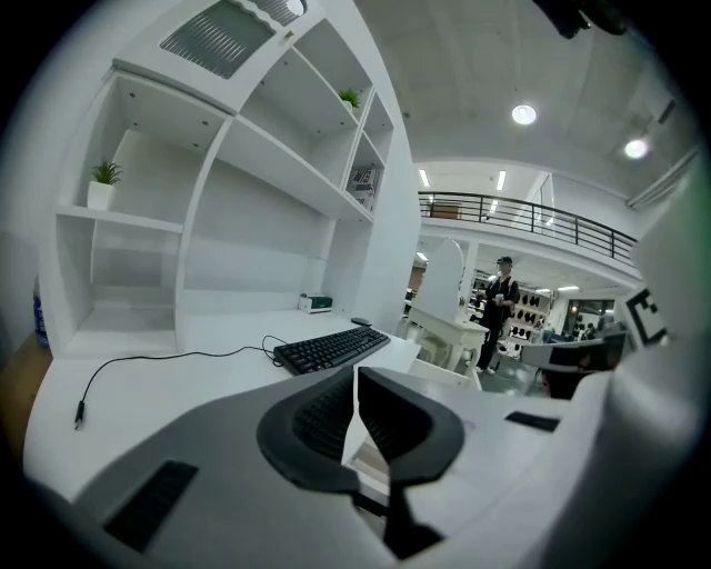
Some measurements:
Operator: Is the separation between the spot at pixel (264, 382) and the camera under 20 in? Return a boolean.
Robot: True
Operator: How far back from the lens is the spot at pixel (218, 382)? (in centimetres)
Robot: 22.6 cm.
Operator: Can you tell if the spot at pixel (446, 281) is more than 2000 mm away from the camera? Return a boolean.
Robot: False
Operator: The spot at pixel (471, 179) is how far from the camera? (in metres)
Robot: 3.664 m or so.
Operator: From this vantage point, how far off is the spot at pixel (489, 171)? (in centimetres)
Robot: Approximately 330.5 cm.
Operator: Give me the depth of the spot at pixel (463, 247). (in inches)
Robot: Somewhere near 147.1 in.
